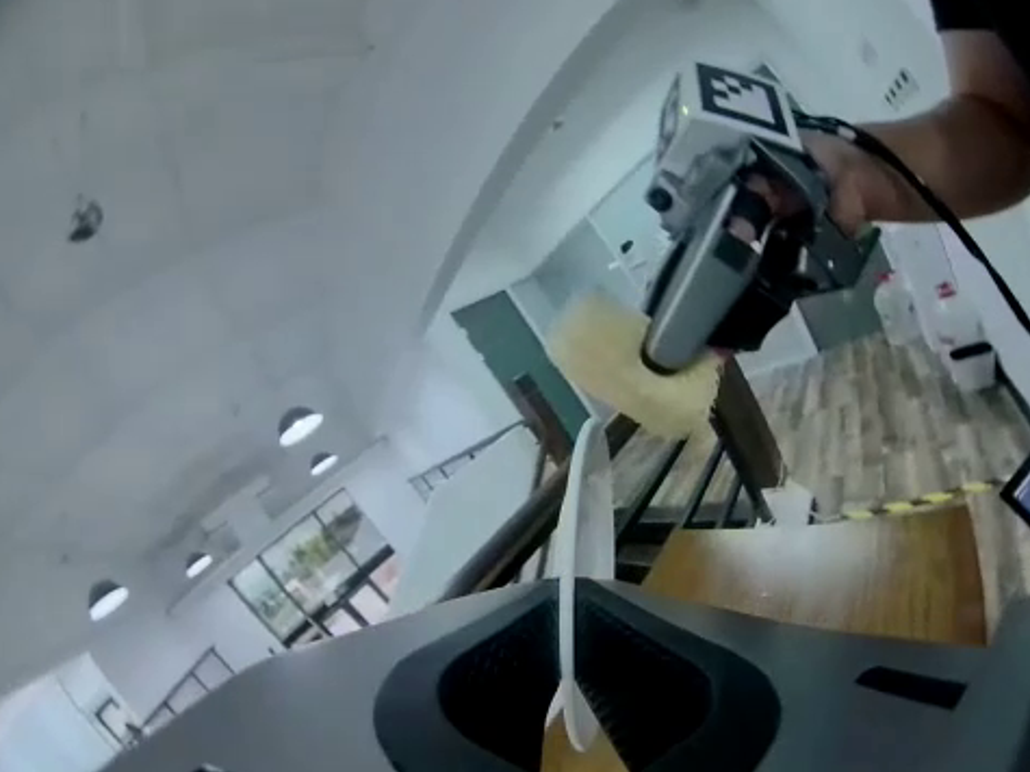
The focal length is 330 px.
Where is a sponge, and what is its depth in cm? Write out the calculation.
Location: (597, 339)
Edges: (555, 325), (711, 407)
Apparent size = sqrt((711 - 555)^2 + (407 - 325)^2) = 176 px
True size ≈ 9.4 cm
Distance = focal length * true size / apparent size = 330 * 9.4 / 176 = 17.6 cm
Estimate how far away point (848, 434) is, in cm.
142.8
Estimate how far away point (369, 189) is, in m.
1.895
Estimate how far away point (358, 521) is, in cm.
561.4
